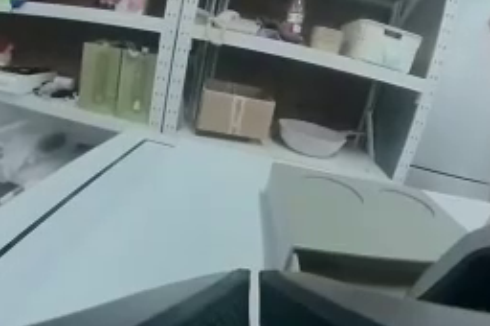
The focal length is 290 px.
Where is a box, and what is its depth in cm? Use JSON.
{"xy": [234, 108], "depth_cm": 108.6}
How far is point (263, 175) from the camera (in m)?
0.471
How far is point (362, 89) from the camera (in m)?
1.616
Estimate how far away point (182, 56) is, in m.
1.052
